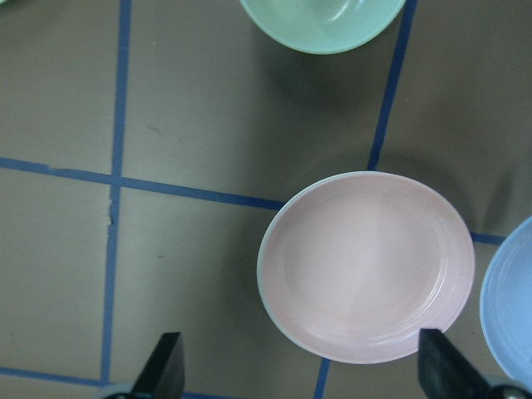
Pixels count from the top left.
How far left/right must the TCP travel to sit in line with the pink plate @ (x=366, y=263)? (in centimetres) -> right 8.7 cm
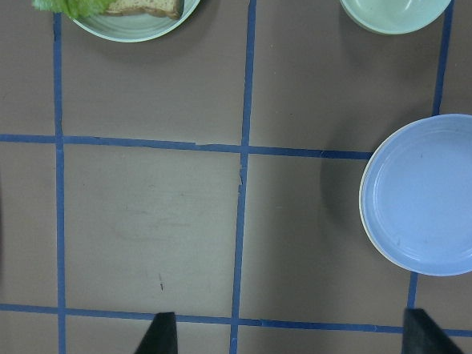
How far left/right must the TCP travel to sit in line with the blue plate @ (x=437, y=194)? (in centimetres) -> right 21.8 cm
